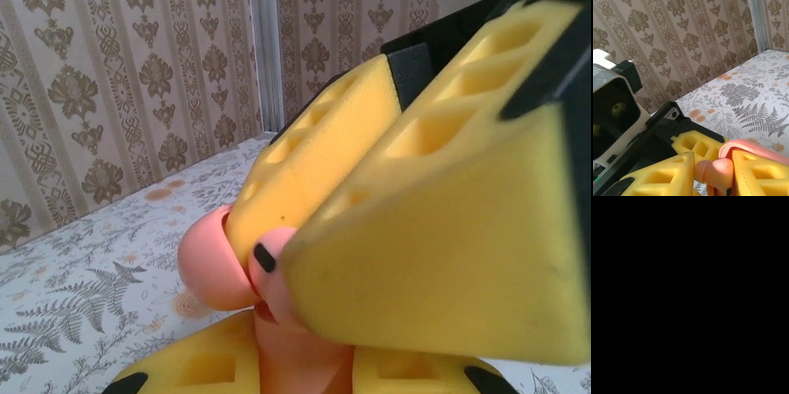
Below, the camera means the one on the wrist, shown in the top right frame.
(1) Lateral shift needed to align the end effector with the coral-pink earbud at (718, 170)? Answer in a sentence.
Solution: The horizontal offset in the image from the tool tip to the coral-pink earbud at (718, 170) is 2 mm to the right.
